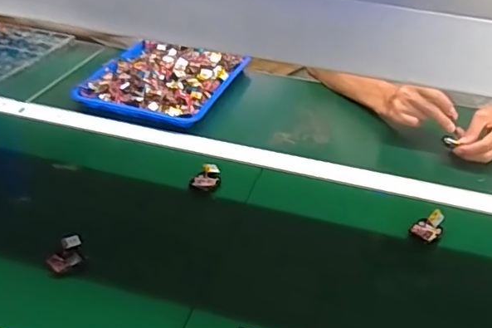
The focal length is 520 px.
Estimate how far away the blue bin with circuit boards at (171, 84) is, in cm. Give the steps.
Edge pixels: (72, 96), (250, 59)
Actual size: about 35.2 cm
Size in the image = sqrt((250 - 72)^2 + (96 - 59)^2) = 182 px
Distance from the camera = focal length * actual size / size in the image = 520 * 35.2 / 182 = 100.6 cm
